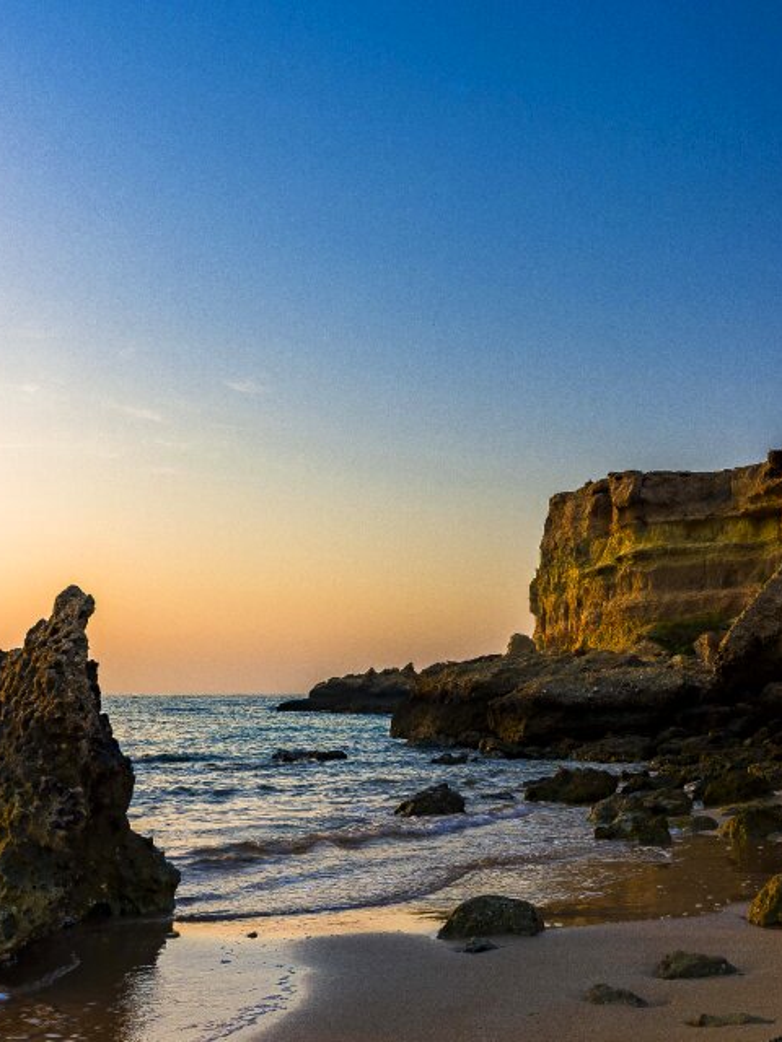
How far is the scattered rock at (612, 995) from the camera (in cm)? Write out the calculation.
Endpoints: (583, 998), (649, 1002)
Actual size ≈ 32.9 cm
Size in pixels = √((649 − 583)² + (1002 − 998)²) = 66 px
Focal length ≈ 970 px
Distance from the camera = focal length × actual size ÷ size in pixels = 970 × 32.9 ÷ 66 = 483.5 cm
